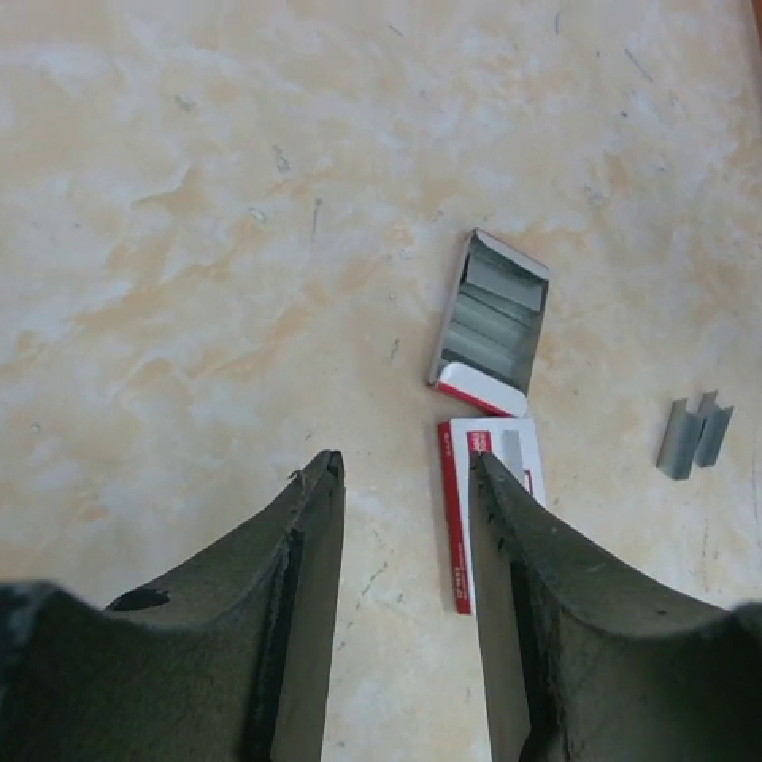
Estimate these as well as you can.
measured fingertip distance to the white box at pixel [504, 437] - 11 centimeters.
